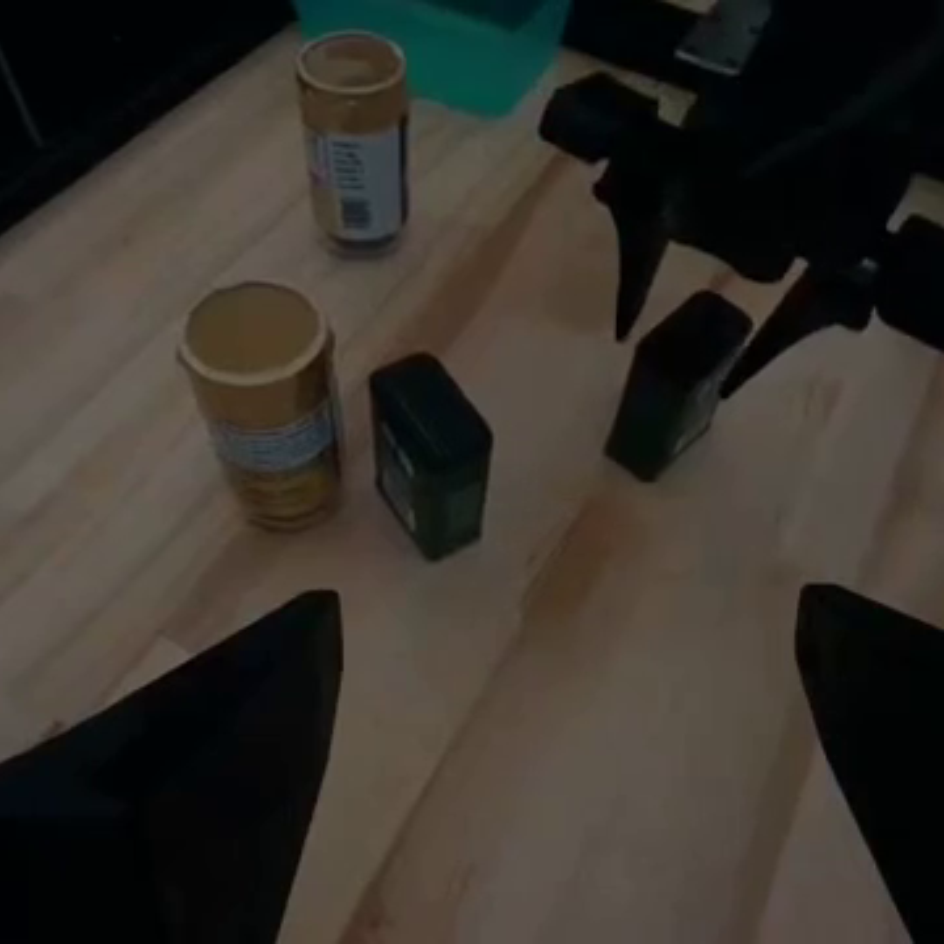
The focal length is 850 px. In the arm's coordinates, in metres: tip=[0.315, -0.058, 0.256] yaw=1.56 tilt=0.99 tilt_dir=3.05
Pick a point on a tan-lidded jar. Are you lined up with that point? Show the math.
Tan-lidded jar: at (260, 402)
Spot straight below the gripper: (438, 937)
Error right in the image ≈ -0.083 m
Error up in the image ≈ 0.167 m
Image right, in the arm's axes = (cos(yaw), sin(yaw)) = (cos(1.56), sin(1.56)) = (0.011, 1.000)
Image up, in the arm's axes = (-sin(yaw), cos(yaw)) = (-1.000, 0.011)
Move = error right × image right + error up × image up = -0.083 × (0.011, 1.000) + 0.167 × (-1.000, 0.011) = (-0.168, -0.081) m
Target = tip + move = (0.315, -0.058) + (-0.168, -0.081) = (0.147, -0.139) m
Distance to move = √((-0.168)² + (-0.081)²) = 0.187 m
Lined up (within 0.02 m)? 0.187 ≥ 0.02, so no
